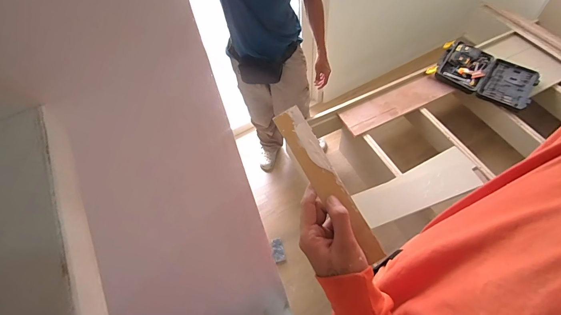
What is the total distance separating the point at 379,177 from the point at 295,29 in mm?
1227

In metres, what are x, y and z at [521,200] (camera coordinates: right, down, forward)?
(0.195, 0.035, 0.253)

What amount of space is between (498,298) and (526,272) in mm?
30

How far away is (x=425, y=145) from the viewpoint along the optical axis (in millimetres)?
2153

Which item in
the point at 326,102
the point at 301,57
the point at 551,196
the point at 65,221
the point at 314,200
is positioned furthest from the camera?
the point at 326,102

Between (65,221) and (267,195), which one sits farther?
(267,195)

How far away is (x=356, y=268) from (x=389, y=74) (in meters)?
2.34

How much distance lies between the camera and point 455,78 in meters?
1.87

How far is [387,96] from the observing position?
1.91 metres

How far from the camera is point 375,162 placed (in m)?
2.16

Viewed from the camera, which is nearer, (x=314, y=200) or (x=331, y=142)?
(x=314, y=200)

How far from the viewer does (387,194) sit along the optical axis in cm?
145.8

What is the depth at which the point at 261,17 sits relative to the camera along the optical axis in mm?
1302

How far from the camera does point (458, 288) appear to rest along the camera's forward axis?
0.900 ft

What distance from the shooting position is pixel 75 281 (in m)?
0.10

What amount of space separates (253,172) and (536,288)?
2.06 metres

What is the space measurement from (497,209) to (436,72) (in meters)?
1.86

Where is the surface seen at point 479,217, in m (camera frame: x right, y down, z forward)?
(0.190, 0.057, 0.297)

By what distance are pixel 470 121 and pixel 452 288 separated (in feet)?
8.36

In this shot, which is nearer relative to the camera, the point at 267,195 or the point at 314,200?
the point at 314,200

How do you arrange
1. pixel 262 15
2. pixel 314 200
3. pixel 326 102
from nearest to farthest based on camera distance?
pixel 314 200
pixel 262 15
pixel 326 102

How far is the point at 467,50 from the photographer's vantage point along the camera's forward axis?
193.4 cm

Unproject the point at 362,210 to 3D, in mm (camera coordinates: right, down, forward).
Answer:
(381, 244, 1445)
